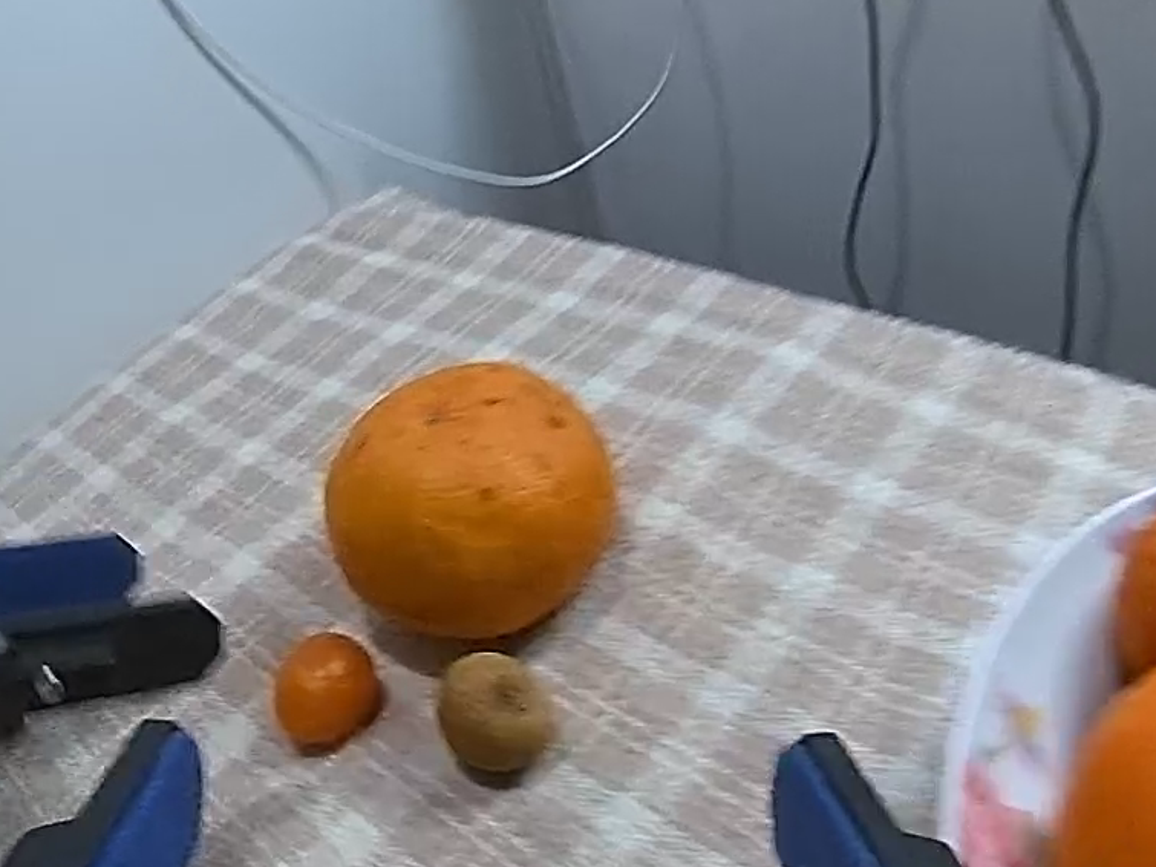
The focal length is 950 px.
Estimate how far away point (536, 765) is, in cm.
21.1
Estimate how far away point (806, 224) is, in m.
0.504
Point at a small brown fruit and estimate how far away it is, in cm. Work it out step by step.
Pixel: (492, 706)
Endpoints: (447, 668), (536, 757)
Size in pixels = sqrt((536 - 447)^2 + (757 - 668)^2) = 126 px
True size ≈ 2.8 cm
Depth = focal length * true size / size in pixels = 950 * 2.8 / 126 = 21.1 cm
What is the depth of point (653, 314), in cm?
32.6
